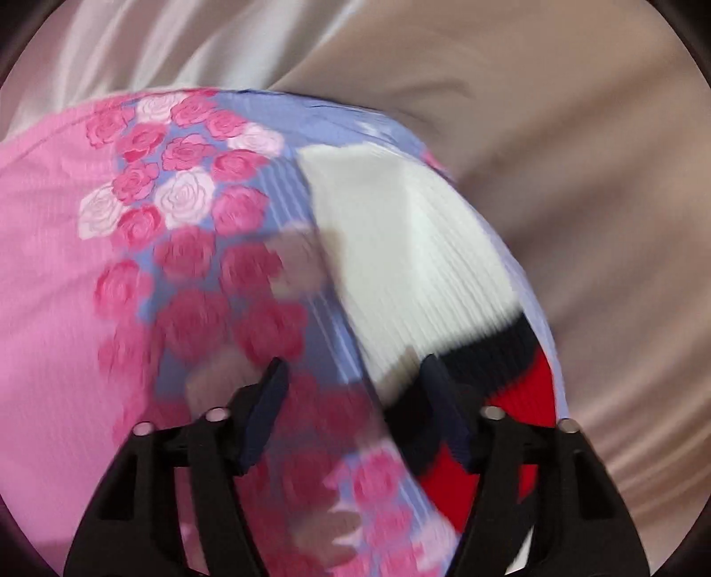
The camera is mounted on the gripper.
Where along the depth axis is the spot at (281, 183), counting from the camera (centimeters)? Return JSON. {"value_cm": 14.3}
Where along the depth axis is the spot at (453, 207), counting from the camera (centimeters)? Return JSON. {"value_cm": 14.9}
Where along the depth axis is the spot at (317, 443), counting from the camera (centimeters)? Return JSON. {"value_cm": 10.8}
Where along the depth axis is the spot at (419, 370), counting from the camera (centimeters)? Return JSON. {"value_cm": 12.5}
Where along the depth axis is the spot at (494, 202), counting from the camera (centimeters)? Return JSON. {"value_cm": 24.8}
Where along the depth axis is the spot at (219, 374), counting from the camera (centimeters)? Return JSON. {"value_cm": 10.0}
